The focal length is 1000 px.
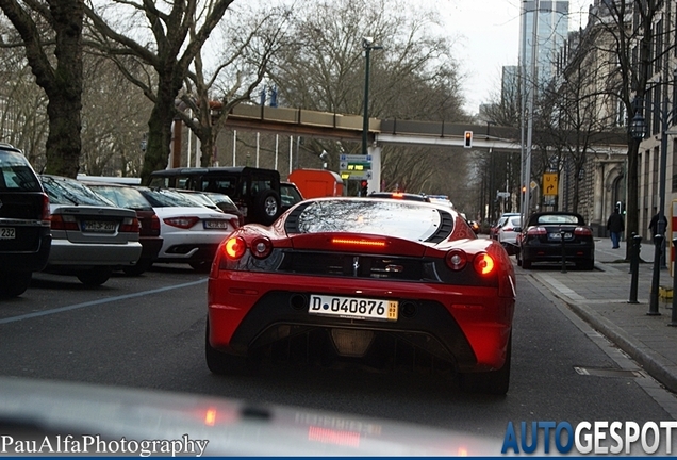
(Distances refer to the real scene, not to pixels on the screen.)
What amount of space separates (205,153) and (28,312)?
38.6m

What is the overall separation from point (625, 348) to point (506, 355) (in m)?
3.74

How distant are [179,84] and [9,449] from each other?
103 ft

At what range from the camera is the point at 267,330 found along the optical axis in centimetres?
608

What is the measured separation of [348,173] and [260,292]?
1768 inches

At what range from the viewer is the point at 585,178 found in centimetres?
7231

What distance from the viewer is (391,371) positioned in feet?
22.0

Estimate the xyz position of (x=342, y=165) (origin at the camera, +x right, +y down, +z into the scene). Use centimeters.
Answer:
(19, -325, 5053)

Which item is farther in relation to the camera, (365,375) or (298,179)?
(298,179)

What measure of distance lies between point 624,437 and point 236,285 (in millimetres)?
2493

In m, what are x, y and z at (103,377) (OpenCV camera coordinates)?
(-1.52, 0.95, 6.46)

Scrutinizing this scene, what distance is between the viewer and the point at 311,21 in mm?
63562

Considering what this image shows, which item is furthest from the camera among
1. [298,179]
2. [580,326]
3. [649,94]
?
[298,179]

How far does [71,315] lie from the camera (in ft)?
32.7

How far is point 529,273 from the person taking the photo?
23188mm

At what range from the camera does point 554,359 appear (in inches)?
343

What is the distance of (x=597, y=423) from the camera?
5.54 metres

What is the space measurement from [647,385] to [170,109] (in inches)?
1098

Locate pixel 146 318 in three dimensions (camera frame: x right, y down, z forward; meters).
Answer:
(-1.93, 0.89, 10.03)

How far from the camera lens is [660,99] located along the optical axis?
44281mm

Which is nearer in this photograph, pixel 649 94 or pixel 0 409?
pixel 0 409

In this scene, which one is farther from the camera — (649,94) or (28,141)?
(28,141)

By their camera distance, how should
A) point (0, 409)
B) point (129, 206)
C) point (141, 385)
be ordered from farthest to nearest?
1. point (129, 206)
2. point (141, 385)
3. point (0, 409)
